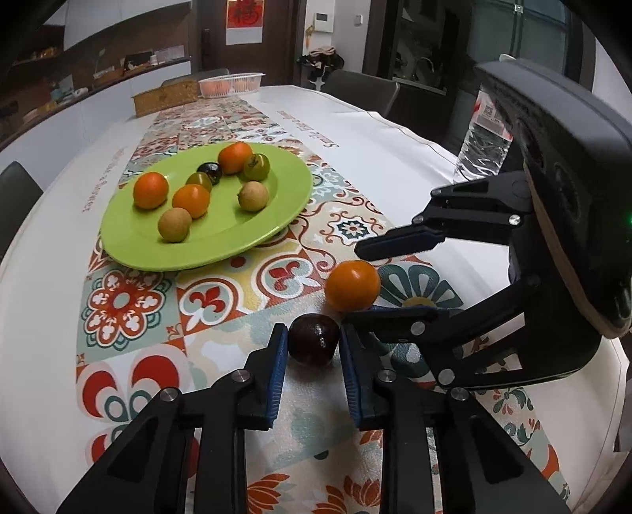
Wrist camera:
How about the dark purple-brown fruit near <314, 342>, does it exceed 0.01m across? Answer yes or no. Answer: yes
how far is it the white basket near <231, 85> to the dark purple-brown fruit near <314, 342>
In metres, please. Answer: roughly 0.908m
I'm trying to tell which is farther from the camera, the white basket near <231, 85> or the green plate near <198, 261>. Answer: The white basket, I'd say.
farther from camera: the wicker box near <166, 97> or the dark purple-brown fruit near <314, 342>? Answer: The wicker box is the farther one.
